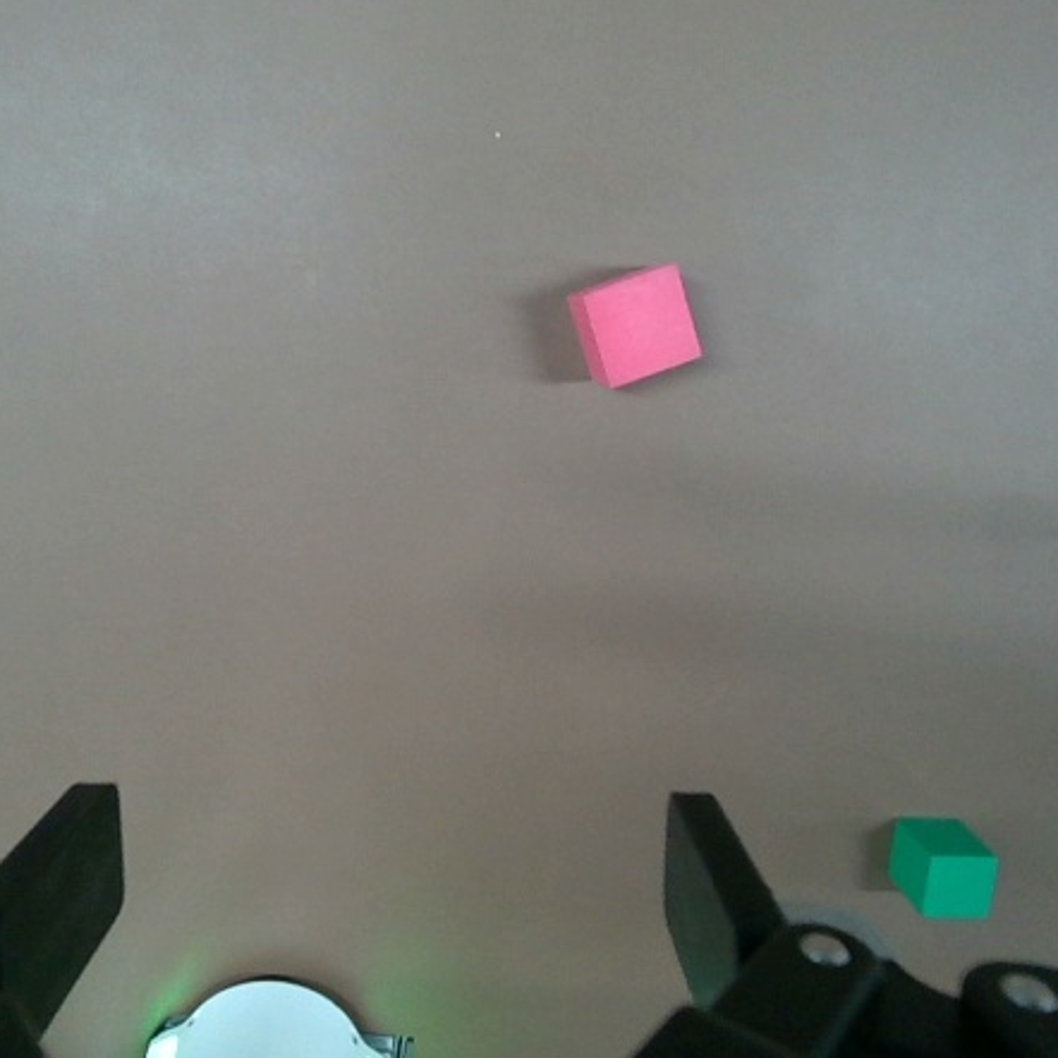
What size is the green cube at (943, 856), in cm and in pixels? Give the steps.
Physical size ≈ 6.8 cm
Edge pixels: (943, 819), (943, 917)
Apparent size = 917 - 819 = 98 px
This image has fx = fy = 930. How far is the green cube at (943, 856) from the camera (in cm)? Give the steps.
Distance = focal length * physical size / apparent size = 930 * 6.8 / 98 = 64.5 cm
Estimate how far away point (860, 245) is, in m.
0.611
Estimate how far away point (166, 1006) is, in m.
0.709
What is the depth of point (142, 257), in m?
0.601
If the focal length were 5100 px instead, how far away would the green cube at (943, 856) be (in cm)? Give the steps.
Distance = focal length * physical size / apparent size = 5100 * 6.8 / 98 = 353.9 cm
